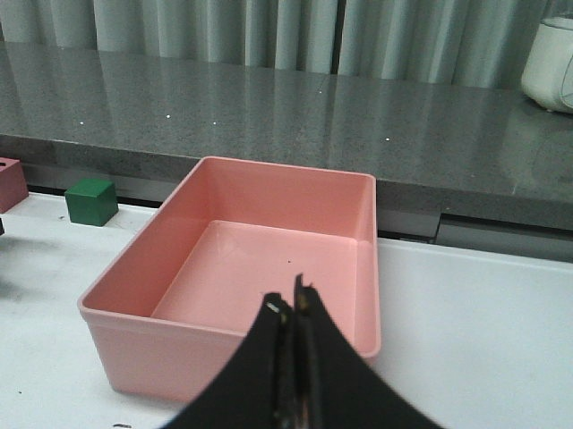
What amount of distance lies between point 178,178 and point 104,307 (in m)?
0.292

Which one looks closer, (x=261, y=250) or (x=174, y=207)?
(x=174, y=207)

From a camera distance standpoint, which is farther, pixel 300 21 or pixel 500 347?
pixel 300 21

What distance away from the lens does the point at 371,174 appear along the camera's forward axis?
0.608m

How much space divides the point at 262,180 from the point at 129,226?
204mm

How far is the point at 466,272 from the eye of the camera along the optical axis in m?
0.577

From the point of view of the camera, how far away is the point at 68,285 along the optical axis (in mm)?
519

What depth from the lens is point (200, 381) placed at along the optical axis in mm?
368

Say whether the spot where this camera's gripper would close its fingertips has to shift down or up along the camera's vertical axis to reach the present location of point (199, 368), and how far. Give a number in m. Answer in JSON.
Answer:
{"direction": "down", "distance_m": 0.101}

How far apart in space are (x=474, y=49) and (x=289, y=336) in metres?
1.178

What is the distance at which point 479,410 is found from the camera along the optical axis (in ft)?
1.316

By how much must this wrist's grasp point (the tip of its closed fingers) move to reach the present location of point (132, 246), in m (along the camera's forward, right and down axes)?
(0.306, -0.148, 0.008)

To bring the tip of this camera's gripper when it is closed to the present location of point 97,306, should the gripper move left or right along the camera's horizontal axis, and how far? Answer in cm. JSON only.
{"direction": "left", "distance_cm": 16.0}

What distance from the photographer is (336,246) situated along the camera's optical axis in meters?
0.608

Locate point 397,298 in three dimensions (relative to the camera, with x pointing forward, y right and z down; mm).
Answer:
(526, 135, 113)

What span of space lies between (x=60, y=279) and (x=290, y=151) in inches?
13.87

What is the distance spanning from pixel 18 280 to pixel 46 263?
3.7 cm

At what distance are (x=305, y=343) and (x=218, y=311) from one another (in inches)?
16.41

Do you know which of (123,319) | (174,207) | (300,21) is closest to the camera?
(123,319)

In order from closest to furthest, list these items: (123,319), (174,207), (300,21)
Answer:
(123,319) < (174,207) < (300,21)

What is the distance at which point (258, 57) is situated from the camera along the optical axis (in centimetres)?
118.8

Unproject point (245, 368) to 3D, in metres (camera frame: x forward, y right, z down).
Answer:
(0.078, -0.007, 0.029)

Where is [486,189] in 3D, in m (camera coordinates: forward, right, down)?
(0.585, 0.268, -0.019)

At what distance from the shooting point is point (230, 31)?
1.178 m

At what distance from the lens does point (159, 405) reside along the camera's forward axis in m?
0.390

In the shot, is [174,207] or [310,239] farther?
[310,239]

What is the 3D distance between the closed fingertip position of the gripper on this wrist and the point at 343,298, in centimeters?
41.3
